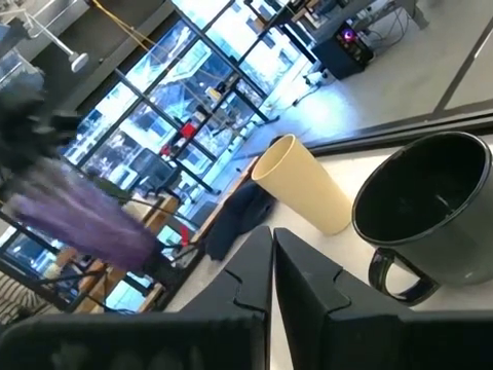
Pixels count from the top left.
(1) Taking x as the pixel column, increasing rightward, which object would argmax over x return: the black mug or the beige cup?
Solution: The black mug
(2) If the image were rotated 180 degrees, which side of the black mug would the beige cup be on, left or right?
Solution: Right
